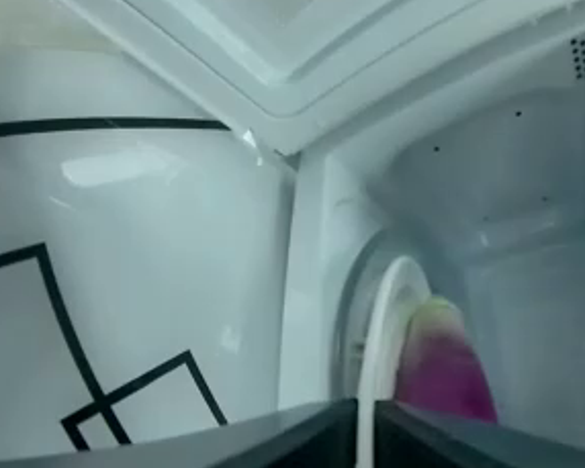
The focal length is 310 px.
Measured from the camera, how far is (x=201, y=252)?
181 mm

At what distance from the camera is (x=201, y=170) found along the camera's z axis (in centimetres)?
19.7

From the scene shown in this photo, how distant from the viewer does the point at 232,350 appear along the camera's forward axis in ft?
0.568

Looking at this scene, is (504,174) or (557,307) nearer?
(504,174)

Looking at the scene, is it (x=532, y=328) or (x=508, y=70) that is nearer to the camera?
(x=508, y=70)

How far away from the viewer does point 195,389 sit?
6.01 inches

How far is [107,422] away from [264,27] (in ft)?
0.677

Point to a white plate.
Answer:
(371, 360)

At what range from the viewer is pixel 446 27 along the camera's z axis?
0.122m

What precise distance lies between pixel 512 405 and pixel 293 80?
0.362 meters

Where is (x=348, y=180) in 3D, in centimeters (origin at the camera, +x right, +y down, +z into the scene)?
(3.8, -3.7, 21.1)

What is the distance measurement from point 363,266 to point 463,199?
5.41 inches

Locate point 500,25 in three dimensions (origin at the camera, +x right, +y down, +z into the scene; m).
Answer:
(0.094, -0.104, 0.112)

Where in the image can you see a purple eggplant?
(444, 368)

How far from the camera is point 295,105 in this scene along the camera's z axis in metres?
0.186

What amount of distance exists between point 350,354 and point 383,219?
113 mm

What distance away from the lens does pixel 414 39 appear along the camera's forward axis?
0.436ft

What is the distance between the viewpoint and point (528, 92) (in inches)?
5.15
